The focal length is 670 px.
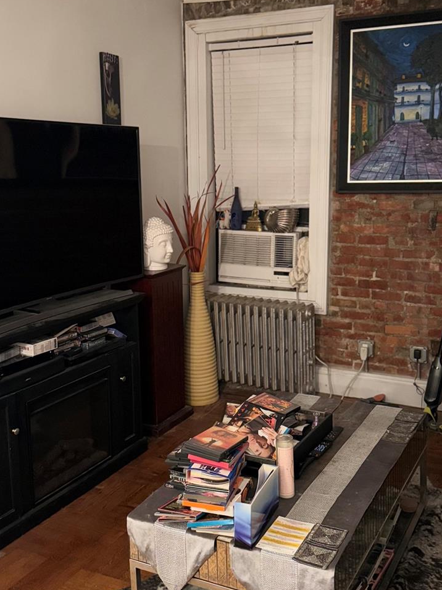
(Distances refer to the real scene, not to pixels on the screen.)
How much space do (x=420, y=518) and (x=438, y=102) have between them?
226cm

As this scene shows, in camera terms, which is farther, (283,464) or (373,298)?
(373,298)

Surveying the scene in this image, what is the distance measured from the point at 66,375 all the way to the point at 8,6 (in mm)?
1695

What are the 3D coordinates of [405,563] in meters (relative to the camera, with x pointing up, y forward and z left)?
(-1.01, 2.52, -0.70)

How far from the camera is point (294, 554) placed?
6.09 feet

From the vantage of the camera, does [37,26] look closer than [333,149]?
Yes

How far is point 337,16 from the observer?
12.9 feet

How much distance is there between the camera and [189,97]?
4418mm

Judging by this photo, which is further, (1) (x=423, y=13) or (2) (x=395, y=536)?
(1) (x=423, y=13)

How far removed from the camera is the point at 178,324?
3982 mm

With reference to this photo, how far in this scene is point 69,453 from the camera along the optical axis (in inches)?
121

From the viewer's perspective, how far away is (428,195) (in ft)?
12.6

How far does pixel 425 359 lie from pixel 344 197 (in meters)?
1.10

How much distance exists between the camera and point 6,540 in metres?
2.73

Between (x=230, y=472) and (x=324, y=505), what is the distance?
325mm

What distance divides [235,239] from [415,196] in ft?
4.06

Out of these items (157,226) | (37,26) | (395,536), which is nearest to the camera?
(395,536)

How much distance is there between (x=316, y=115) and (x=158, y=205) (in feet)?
3.72

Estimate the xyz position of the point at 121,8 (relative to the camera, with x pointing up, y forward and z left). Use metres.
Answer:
(1.63, 3.76, 0.57)

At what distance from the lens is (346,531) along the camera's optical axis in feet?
6.41

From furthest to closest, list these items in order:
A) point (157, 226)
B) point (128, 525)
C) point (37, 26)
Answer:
1. point (157, 226)
2. point (37, 26)
3. point (128, 525)

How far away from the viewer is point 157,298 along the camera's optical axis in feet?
12.3

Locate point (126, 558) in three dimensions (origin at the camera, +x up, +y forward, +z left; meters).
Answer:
(-1.03, 2.64, 0.37)
